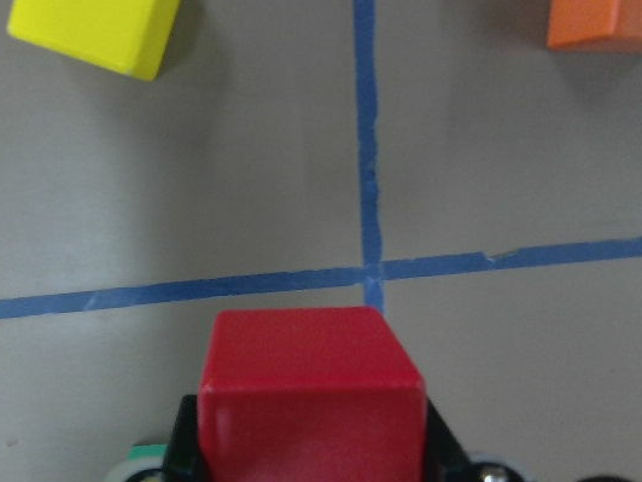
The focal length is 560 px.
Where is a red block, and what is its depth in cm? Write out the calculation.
Location: (313, 402)
Endpoints: (198, 409), (425, 409)
Apparent span = 425 - 198 = 227 px
Real span ≈ 4.9 cm
Distance from the camera = focal length * real span / apparent span = 560 * 4.9 / 227 = 12.1 cm
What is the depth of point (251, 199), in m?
0.27
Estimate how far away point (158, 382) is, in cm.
28.4
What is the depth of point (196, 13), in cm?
25.0
